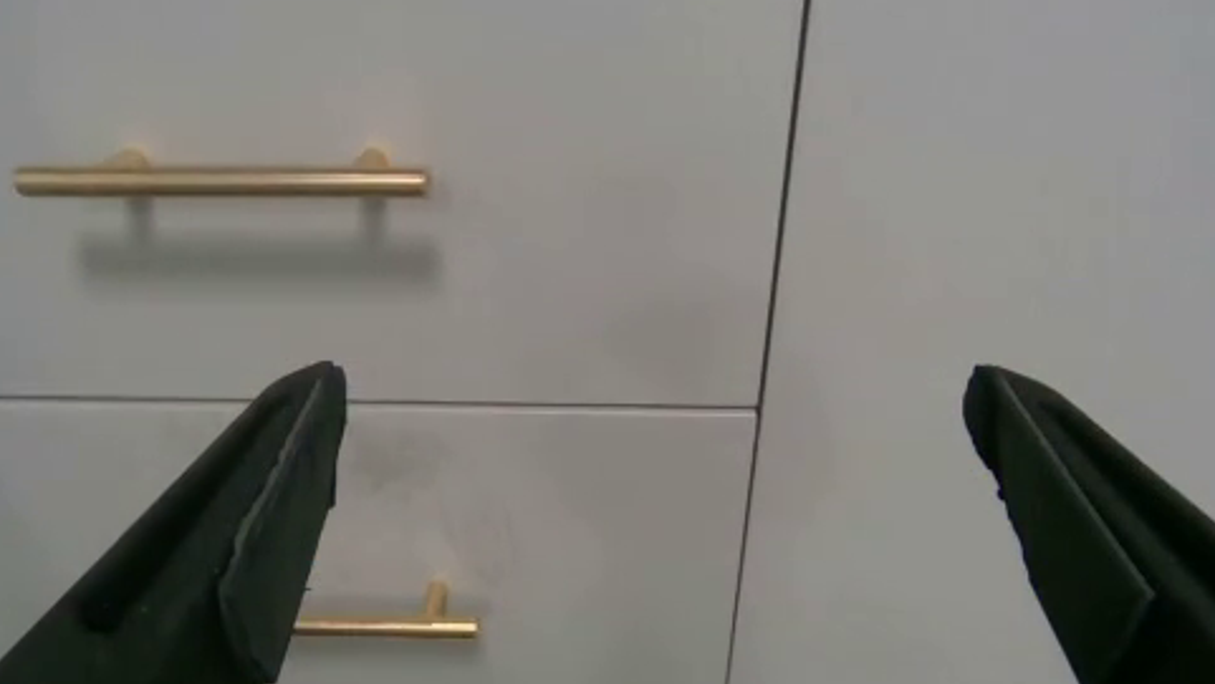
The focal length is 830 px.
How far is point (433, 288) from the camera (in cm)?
34.5
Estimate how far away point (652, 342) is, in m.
0.362
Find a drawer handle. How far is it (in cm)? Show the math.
Pixel: (125, 177)
Opposite edges: (16, 172), (428, 172)
Size in pixels = 428 - 16 = 412 px
Real size ≈ 14.6 cm
Depth = focal length * real size / size in pixels = 830 * 14.6 / 412 = 29.4 cm
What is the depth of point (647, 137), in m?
0.311
